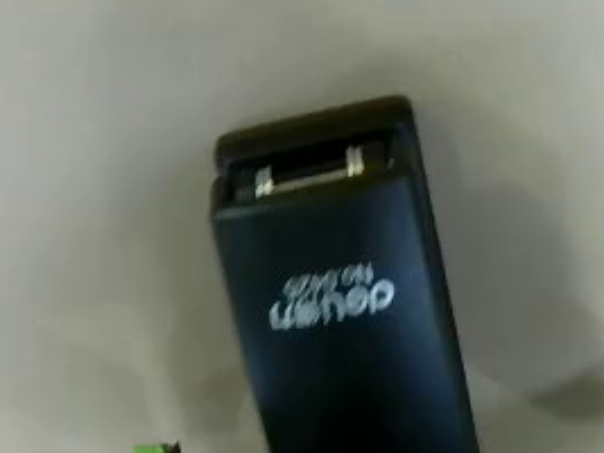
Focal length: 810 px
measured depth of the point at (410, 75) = 0.133 m
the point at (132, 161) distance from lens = 0.140 m
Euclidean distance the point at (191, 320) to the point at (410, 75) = 0.061 m
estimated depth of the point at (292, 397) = 0.116 m
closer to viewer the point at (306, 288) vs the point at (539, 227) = the point at (306, 288)
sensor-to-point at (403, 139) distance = 0.121 m
